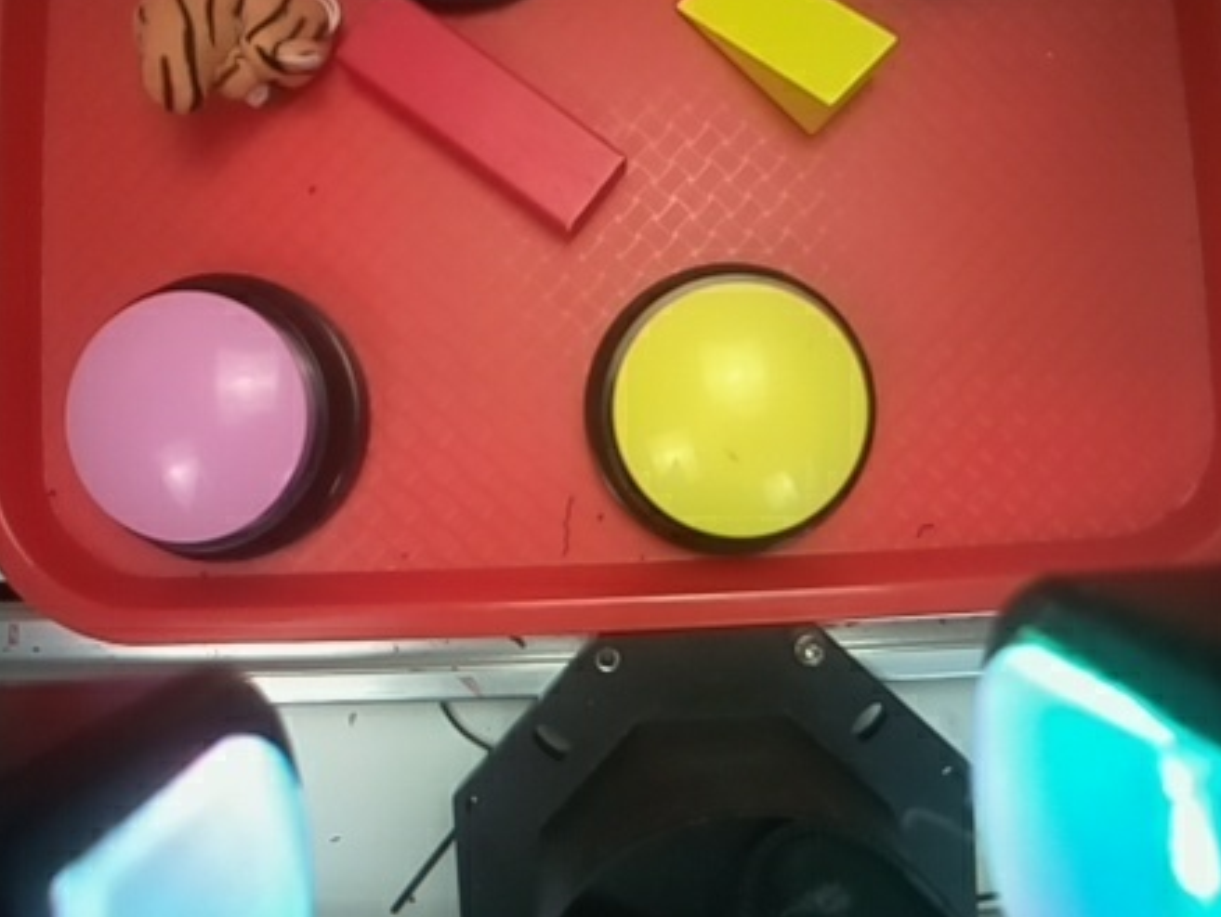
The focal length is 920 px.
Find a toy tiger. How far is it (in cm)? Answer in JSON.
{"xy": [229, 34], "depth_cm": 25.6}
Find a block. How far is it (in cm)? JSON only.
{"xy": [478, 110], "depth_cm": 27.2}
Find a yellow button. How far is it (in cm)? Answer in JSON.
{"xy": [728, 408], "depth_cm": 25.2}
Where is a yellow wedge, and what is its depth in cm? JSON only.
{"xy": [787, 34], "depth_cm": 27.7}
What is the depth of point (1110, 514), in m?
0.29
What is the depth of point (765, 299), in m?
0.26
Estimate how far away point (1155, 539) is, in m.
0.29
